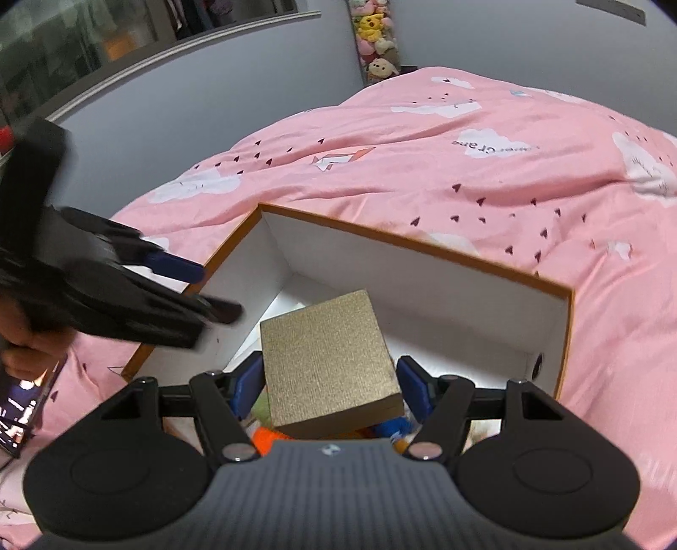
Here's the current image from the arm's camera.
Relative to the camera, point 119,168 sits at a depth of 105 cm.
Seen from the camera, point 393,101 lies at a depth of 74 cm.
The depth at point 433,357 is 29 cm.
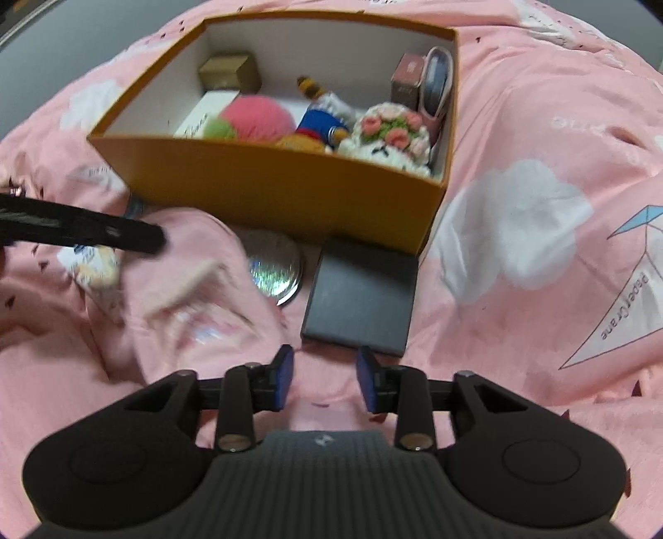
Relative to the camera, point 100,359 sits at a depth of 23 cm.
Seen from the camera, point 218,209 lies at a depth of 26 cm.
The depth at point 478,185 is 23 cm.
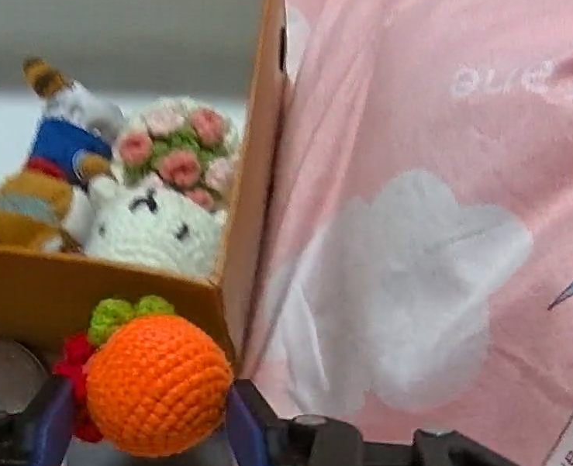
Relative to the camera, point 168,122 sits at a depth of 27 cm.
Seen from the camera, point 499,36 lies at a depth of 24 cm.
The depth at point 295,113 is 34 cm.
